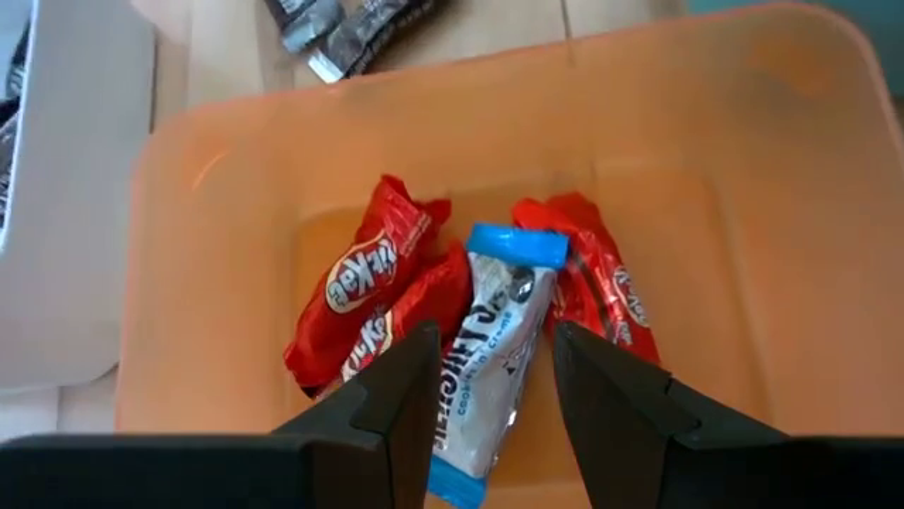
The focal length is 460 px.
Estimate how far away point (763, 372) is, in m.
0.144
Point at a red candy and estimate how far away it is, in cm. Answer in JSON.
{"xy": [365, 282], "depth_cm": 14.8}
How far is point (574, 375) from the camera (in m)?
0.091
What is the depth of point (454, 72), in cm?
11.9
